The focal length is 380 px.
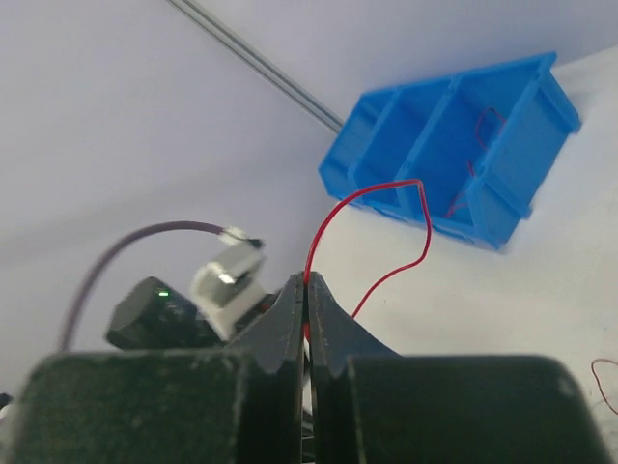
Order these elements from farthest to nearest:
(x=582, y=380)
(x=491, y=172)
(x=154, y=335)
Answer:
1. (x=491, y=172)
2. (x=582, y=380)
3. (x=154, y=335)

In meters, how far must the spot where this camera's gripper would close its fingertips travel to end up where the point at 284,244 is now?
0.798

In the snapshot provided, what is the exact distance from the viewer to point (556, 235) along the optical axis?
45.8cm

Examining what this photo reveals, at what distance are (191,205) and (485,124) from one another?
600 mm

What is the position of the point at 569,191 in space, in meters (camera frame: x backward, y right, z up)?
(-0.471, 0.327, 0.057)

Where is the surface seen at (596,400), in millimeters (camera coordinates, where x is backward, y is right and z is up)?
(-354, 271, -155)

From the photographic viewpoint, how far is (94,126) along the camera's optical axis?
28.83 inches

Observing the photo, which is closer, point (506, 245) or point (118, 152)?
point (506, 245)

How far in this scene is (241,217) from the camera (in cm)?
88.8

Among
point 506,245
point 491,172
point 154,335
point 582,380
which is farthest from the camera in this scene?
point 506,245

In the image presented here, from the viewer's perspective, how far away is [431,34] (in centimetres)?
63.6

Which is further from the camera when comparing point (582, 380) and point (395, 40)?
point (395, 40)

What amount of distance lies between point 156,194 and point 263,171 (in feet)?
0.825

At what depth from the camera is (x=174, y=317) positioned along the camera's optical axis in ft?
1.058

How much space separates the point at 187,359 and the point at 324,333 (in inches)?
2.22

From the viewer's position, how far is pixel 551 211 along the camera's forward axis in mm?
478

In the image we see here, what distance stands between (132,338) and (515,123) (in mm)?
477

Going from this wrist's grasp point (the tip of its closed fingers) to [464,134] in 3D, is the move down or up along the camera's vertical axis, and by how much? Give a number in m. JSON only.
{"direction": "up", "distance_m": 0.182}

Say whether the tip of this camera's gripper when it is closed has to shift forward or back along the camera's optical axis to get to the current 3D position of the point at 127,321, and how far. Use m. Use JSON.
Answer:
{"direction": "forward", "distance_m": 0.165}

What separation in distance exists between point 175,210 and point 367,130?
46.7 centimetres

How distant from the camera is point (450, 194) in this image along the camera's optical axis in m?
0.617

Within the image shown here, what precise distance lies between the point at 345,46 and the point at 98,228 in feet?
1.994

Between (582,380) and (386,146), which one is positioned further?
(386,146)

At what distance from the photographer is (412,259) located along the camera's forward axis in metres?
0.638

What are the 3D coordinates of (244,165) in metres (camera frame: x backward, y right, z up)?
(-0.890, -0.154, 0.168)

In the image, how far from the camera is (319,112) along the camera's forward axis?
972 millimetres

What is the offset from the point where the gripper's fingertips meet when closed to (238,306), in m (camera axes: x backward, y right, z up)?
(-0.150, -0.055, -0.038)
